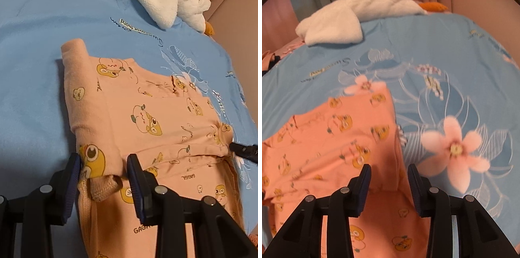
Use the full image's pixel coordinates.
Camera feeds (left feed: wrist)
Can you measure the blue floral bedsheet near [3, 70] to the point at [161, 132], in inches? Somewhere around 8.2 inches.
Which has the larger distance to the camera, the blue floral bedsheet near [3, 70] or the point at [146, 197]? That would be the blue floral bedsheet near [3, 70].
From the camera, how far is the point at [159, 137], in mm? Roughly 207 millimetres from the viewpoint.
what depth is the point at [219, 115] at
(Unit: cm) 39.1 centimetres or so.
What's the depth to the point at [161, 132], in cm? The point at [161, 132] sits about 21.6 centimetres away.
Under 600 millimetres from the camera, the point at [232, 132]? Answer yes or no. Yes
